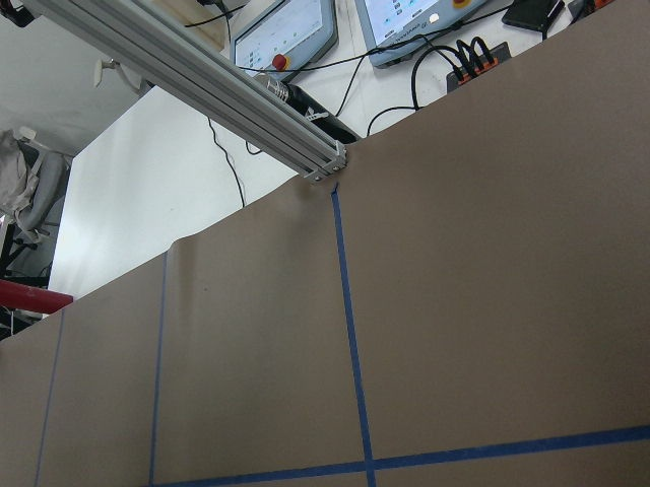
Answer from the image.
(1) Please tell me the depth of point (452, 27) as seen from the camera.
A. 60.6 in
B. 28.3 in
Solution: B
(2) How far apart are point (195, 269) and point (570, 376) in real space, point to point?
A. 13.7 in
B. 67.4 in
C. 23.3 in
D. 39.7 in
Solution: C
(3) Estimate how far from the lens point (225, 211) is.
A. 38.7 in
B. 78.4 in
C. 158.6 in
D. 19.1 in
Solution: A
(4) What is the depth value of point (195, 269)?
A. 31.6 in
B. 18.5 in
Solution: A
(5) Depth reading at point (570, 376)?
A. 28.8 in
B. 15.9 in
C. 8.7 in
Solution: B
